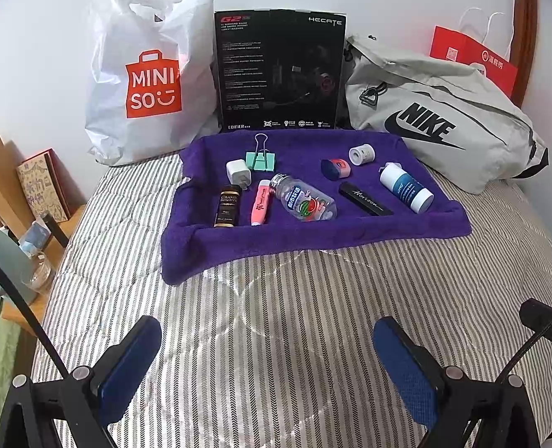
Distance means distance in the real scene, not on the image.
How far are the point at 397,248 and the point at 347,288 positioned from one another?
8.6cm

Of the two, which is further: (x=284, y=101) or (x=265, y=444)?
(x=284, y=101)

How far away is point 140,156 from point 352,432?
1.549 ft

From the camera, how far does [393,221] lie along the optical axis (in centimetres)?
25.5

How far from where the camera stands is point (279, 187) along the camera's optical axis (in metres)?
0.30

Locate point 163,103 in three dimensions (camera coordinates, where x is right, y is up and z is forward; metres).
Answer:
(-0.163, 0.182, 0.322)

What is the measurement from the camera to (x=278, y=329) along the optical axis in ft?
0.69

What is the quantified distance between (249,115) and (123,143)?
0.742ft

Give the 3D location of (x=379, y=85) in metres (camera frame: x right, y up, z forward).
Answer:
(0.191, 0.259, 0.394)

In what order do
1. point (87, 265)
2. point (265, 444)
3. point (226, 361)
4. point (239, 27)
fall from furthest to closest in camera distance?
1. point (239, 27)
2. point (87, 265)
3. point (226, 361)
4. point (265, 444)

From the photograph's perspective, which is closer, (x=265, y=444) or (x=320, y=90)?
(x=265, y=444)

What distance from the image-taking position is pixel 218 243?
0.25 metres

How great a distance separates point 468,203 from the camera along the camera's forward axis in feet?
1.13

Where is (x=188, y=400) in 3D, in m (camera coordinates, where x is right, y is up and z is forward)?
(-0.070, -0.142, 0.162)

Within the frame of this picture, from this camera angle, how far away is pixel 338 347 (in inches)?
7.84

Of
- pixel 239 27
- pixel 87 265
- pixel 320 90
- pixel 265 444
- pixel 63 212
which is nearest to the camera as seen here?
pixel 265 444

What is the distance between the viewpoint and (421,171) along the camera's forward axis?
0.34 m

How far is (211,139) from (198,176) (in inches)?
4.05

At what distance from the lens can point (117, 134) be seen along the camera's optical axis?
0.34 m

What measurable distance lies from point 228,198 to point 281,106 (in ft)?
0.74

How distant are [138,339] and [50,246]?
695mm

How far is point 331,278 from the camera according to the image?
24.9cm

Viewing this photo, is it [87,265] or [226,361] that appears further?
[87,265]
